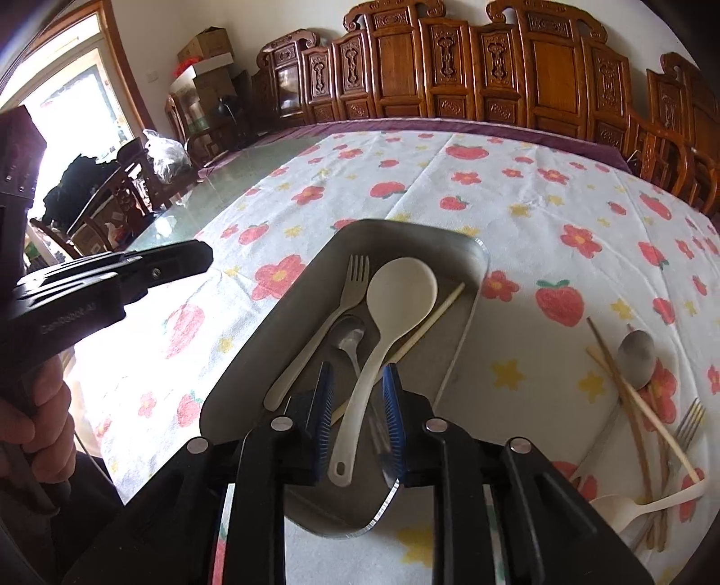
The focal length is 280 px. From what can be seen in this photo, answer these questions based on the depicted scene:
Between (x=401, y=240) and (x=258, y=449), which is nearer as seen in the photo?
(x=258, y=449)

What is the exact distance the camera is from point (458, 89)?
0.851 m

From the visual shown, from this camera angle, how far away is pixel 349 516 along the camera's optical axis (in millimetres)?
133

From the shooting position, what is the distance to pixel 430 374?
18.5cm

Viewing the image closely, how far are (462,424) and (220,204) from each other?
1.880 feet

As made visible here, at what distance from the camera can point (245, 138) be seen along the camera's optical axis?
144.9 centimetres

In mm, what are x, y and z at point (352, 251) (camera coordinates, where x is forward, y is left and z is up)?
(241, 5, 45)

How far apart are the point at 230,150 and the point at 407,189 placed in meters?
1.502

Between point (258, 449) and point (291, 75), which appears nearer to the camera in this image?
point (258, 449)

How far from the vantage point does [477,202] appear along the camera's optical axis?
0.306m

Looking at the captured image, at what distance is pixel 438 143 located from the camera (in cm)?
46.3

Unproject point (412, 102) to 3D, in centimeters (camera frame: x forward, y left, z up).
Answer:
(99.9, -24.4, 91.3)

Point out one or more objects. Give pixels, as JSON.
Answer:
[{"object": "big wood-framed window", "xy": [68, 104]}]

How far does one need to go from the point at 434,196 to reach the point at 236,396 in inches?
12.47

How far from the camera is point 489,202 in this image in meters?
0.301

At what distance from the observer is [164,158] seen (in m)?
1.274

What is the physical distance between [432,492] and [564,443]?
9.3 cm

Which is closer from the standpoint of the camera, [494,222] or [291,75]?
[494,222]
